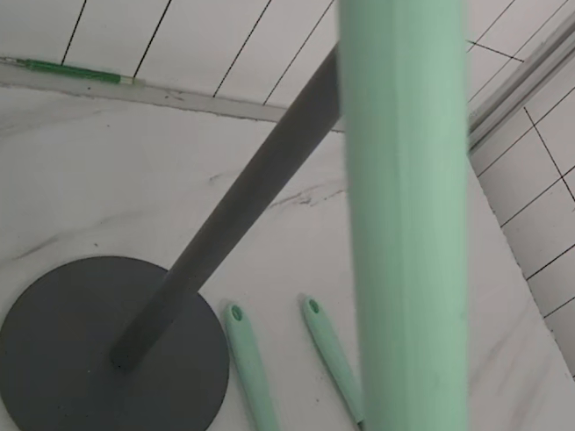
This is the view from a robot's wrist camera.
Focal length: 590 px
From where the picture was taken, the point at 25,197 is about 44.8 cm away.
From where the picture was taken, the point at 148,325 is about 38.6 cm away.
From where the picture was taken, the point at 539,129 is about 71.0 cm away.
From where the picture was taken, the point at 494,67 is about 69.3 cm away.
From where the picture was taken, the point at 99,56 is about 55.6 cm away.
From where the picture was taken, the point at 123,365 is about 41.1 cm away.
